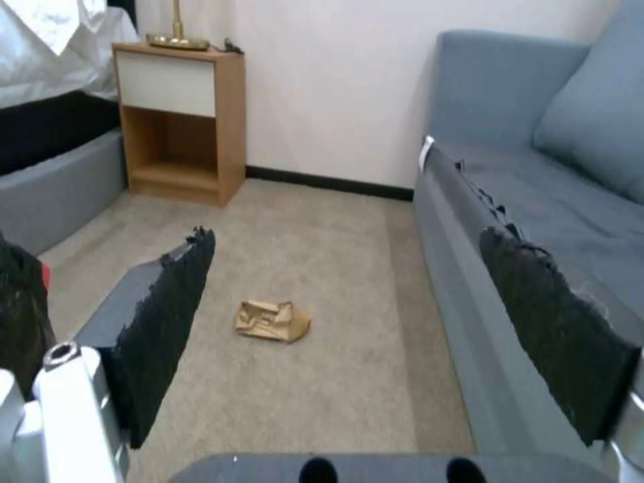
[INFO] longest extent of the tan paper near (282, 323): 18.1 cm.
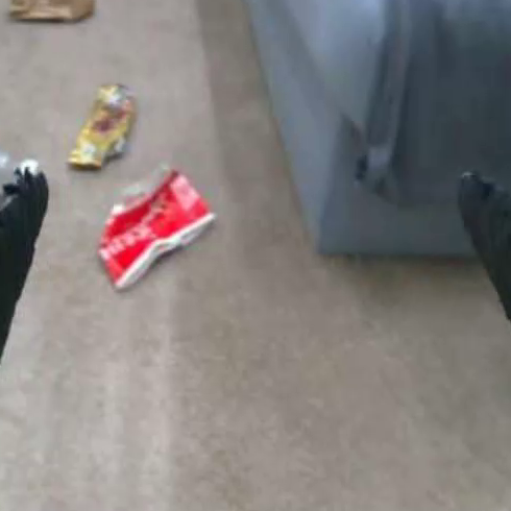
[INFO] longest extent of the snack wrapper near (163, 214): 15.5 cm.
